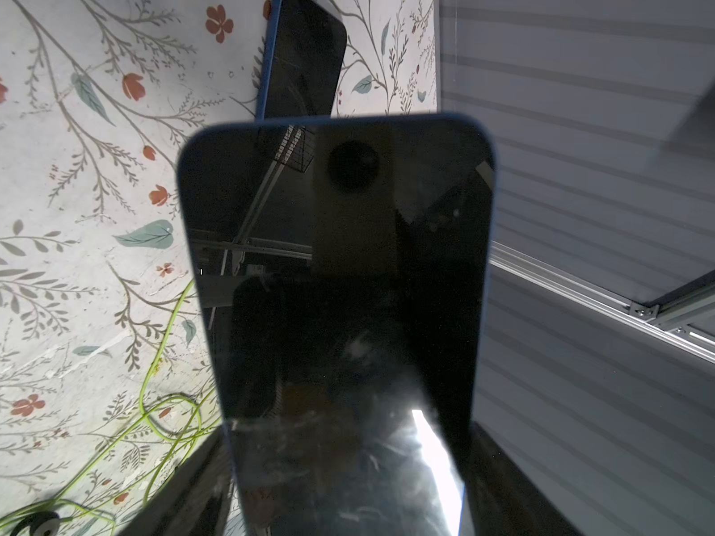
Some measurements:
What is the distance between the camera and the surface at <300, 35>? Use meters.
About 0.206 m

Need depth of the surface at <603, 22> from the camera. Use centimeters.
About 31.2 cm

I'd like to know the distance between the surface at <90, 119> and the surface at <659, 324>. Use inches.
About 33.7 in

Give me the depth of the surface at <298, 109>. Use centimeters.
About 23.3 cm

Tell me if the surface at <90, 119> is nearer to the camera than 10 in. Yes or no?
Yes

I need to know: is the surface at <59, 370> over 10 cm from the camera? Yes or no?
Yes

